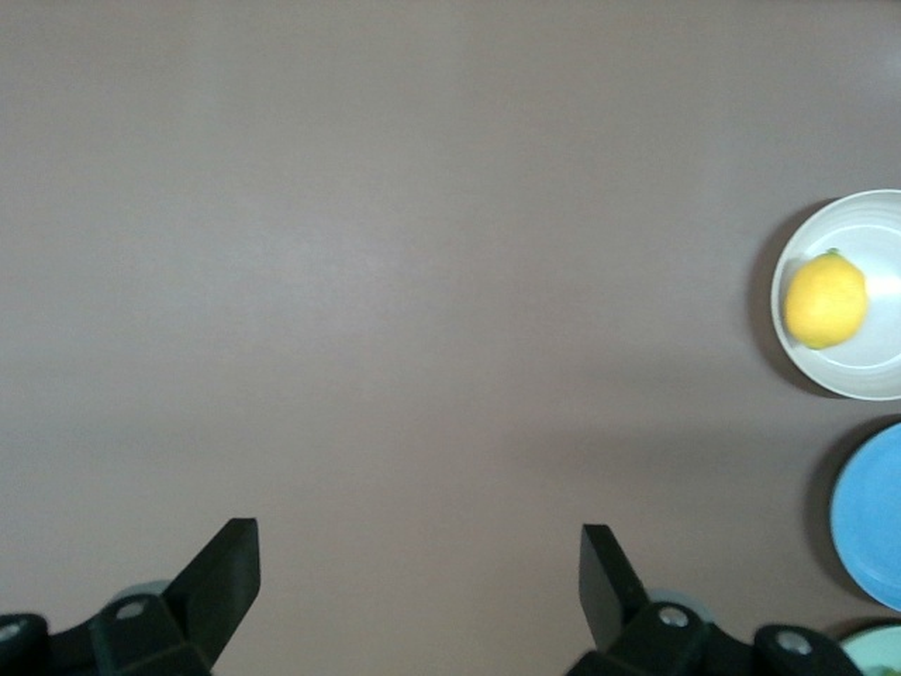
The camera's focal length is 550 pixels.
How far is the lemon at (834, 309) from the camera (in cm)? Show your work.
Real size: about 6.9 cm
Edges: (794, 276), (857, 328)
Apparent size = sqrt((857 - 794)^2 + (328 - 276)^2) = 82 px
Depth = focal length * real size / apparent size = 550 * 6.9 / 82 = 46.3 cm
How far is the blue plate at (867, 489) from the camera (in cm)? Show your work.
Real size: about 14.7 cm
Edges: (865, 442), (865, 590)
Apparent size = 590 - 442 = 148 px
Depth = focal length * real size / apparent size = 550 * 14.7 / 148 = 54.6 cm
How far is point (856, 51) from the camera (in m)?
0.522
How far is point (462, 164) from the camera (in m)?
0.545
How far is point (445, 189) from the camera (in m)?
0.548
